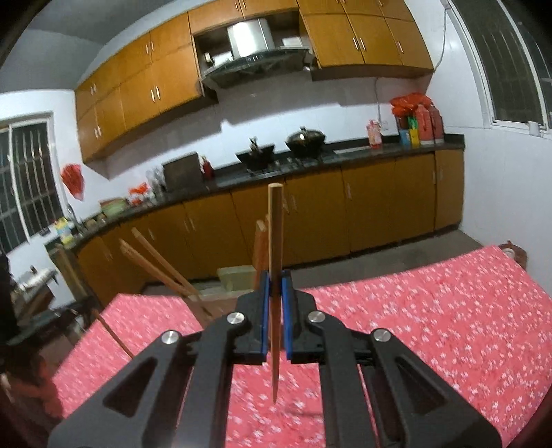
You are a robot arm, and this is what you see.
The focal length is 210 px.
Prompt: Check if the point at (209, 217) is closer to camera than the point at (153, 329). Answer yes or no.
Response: No.

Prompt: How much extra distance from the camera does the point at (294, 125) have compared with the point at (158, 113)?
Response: The point at (294, 125) is farther by 36 cm.

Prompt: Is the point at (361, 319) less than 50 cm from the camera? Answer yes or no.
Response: Yes.

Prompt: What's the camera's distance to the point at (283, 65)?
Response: Looks like 136 cm.

